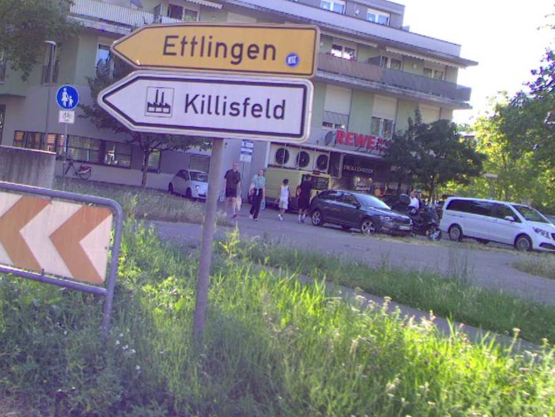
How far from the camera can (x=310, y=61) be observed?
38002mm

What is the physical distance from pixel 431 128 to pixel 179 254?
3358cm

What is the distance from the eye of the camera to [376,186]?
147 ft

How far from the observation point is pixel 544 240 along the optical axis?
25.1 m

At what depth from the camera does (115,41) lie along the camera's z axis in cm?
3341

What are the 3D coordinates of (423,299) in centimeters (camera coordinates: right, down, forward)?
(193, 118, 887)

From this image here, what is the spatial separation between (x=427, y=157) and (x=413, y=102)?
307 inches

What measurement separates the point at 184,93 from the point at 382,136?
132 feet

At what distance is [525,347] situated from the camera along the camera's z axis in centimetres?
718

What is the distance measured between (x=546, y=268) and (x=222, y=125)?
47.4ft

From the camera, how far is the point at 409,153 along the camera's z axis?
128 ft

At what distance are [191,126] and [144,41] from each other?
26.0m

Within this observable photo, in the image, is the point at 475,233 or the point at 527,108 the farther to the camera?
the point at 527,108

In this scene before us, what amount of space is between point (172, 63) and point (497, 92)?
39455mm

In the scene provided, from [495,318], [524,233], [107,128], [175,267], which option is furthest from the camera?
[107,128]

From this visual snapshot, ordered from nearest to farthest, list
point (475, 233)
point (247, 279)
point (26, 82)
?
1. point (247, 279)
2. point (475, 233)
3. point (26, 82)

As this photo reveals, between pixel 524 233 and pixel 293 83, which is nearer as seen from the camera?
pixel 293 83

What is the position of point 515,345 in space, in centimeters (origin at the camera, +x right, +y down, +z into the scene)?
(251, 140, 724)

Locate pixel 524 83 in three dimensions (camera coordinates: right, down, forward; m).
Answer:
(11.80, -5.91, 32.12)

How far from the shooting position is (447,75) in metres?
45.5

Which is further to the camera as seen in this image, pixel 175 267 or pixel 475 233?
pixel 475 233

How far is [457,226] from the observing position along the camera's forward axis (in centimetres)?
2819

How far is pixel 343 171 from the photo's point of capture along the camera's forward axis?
161 inches
